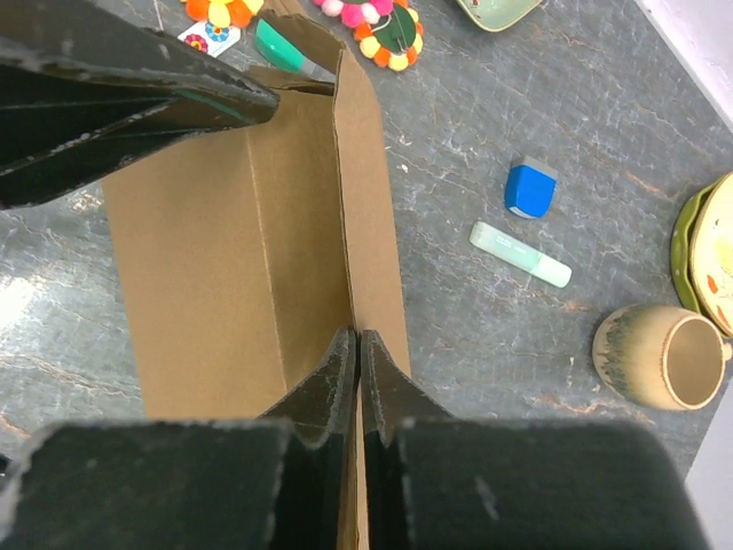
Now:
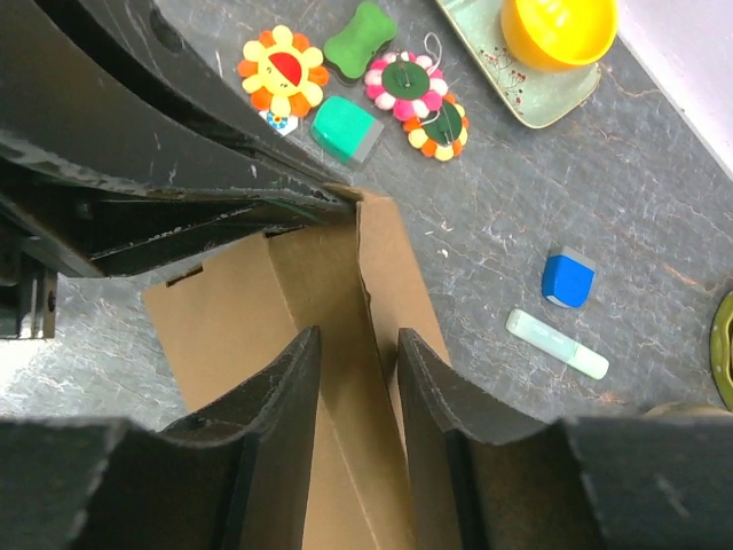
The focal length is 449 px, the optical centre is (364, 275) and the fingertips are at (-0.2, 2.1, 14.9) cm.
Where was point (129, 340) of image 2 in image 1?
[84, 270]
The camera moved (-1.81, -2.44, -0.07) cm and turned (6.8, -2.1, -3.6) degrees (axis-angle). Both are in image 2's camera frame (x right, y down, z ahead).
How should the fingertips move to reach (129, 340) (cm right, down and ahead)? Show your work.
Match in image 1: (84, 270)
Lens distortion: small
With the camera's turn undone = (84, 270) rotated by (-6.8, 2.1, 3.6) degrees = (105, 306)
Disparity in y = 306 - 340 = -34 px
Pixels from centre = 306 - 275 = 31 px
Depth = (focal length * move down - pixels from centre * move ahead) / disparity = (449 * (-2.44) - 31 * (-0.07)) / (-34) = (-1095.56 - (-2.17)) / (-34) = -1093.39 / (-34) = 32.2 cm
Right of the camera = (x - centre x) * depth / focal length = (129 - 364) * 32.2 / 449 = -16.9 cm
Down from the camera = (y - centre y) * depth / focal length = (340 - 275) * 32.2 / 449 = 4.7 cm
From the fingertips = (right, down, depth) - fingertips = (-16.9, 4.7, 32.2) - (-0.2, 2.1, 14.9) = (-16.7, 2.6, 17.3) cm
Would closing now pinch that exact spot? no
